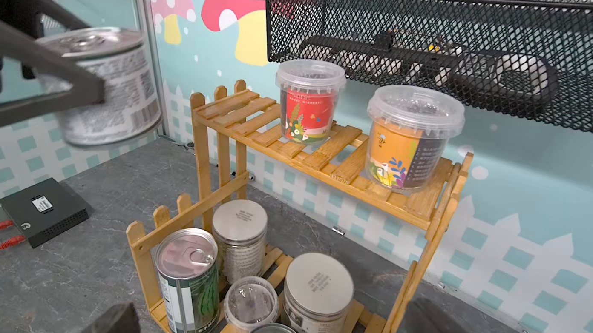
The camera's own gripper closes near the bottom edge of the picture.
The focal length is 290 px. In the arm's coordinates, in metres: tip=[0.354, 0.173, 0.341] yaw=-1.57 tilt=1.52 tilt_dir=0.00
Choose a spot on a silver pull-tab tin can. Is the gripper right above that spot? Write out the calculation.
Silver pull-tab tin can: at (123, 100)
Spot straight below the gripper: below the image
Offset right in the image ≈ -0.104 m
Offset up in the image ≈ 0.131 m
Image right, in the arm's axes = (cos(yaw), sin(yaw)) = (cos(-1.57), sin(-1.57)) = (0.001, -1.000)
Image up, in the arm's axes = (-sin(yaw), cos(yaw)) = (1.000, 0.001)
Move = offset right × image right + offset up × image up = -0.104 × (0.001, -1.000) + 0.131 × (1.000, 0.001) = (0.131, 0.104) m
Target = tip + move = (0.354, 0.173) + (0.131, 0.104) = (0.485, 0.277) m
Length of the move = √(0.131² + 0.104²) = 0.167 m
Lined up (within 0.02 m)? 0.167 ≥ 0.02, so no
